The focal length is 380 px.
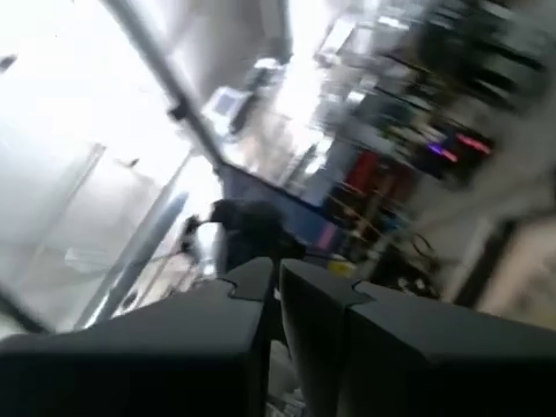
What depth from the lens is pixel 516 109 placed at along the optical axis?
4.572 metres

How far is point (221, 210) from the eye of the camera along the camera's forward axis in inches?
22.60

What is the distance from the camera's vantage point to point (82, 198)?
2.986 m

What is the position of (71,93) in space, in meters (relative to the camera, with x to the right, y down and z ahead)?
(-1.445, -0.807, 2.504)

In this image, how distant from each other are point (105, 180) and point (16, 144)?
82.9cm

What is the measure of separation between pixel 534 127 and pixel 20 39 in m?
4.297

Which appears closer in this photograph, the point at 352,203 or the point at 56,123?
the point at 56,123

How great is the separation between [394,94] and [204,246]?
4.966m

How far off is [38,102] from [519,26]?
503.2 centimetres

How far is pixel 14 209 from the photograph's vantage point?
8.275 feet

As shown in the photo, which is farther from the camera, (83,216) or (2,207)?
(83,216)

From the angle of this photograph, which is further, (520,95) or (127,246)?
(520,95)

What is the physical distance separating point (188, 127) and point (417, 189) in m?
3.304

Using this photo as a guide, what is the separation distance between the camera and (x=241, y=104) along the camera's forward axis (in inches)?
158.44

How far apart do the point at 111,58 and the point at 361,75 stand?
3.336 metres

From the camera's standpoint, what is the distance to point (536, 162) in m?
3.325

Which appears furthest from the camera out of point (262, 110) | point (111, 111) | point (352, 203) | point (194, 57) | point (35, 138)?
point (352, 203)

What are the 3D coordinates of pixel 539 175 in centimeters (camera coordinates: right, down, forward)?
(204.6, -26.0, 317.0)

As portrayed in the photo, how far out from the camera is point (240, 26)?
12.027 feet

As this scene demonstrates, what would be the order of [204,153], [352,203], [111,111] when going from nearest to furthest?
[111,111], [204,153], [352,203]

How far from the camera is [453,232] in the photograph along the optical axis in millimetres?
4281

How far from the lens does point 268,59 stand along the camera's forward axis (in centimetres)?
425.0

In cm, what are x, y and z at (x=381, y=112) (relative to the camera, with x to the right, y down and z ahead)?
(133.8, -124.8, 508.5)
